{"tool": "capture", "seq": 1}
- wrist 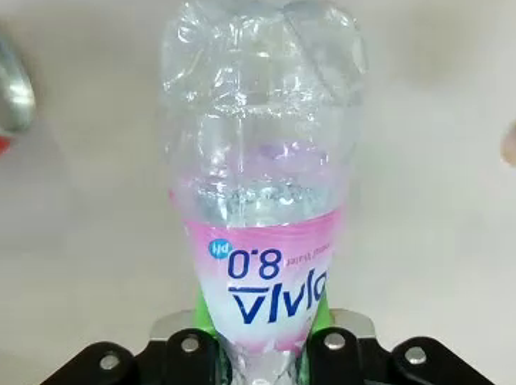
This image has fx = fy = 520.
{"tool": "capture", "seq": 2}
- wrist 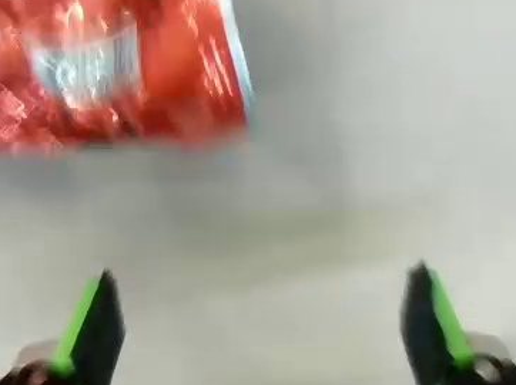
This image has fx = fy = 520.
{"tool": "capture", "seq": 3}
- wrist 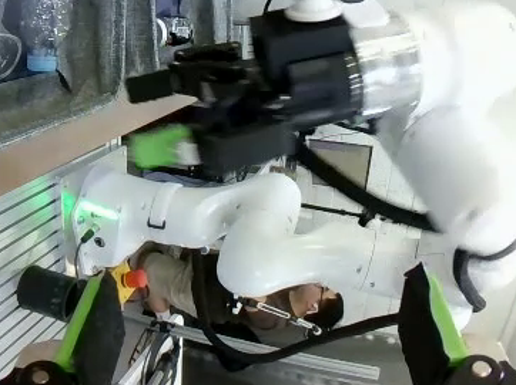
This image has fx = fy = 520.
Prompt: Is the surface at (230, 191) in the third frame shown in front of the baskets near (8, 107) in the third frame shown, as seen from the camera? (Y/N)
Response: N

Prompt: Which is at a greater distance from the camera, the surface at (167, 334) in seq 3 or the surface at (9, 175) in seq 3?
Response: The surface at (167, 334) in seq 3

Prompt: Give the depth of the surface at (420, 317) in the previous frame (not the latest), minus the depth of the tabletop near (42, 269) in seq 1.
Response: -79 mm

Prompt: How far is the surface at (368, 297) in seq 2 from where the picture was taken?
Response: 192 mm

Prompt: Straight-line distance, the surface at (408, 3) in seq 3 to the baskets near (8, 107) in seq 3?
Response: 3292 mm

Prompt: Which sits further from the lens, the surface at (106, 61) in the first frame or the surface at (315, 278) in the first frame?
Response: The surface at (106, 61) in the first frame

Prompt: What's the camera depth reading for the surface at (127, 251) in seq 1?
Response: 207 mm

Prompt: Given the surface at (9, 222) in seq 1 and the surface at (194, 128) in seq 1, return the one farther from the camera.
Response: The surface at (9, 222) in seq 1

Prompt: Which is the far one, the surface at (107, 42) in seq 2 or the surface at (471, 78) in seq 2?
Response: The surface at (471, 78) in seq 2

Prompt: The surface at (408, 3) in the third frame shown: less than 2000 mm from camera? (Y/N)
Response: N

